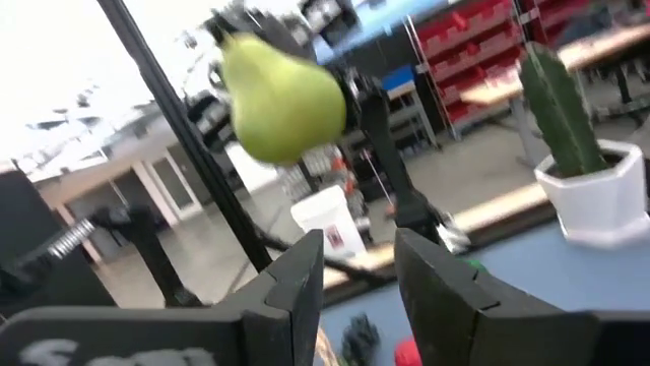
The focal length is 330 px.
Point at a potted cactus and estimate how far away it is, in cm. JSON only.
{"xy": [569, 112], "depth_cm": 51.7}
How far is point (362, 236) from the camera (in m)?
2.912
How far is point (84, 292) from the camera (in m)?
2.007
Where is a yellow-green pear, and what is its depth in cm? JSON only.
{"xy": [282, 97], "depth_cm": 20.4}
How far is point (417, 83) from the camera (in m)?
4.410
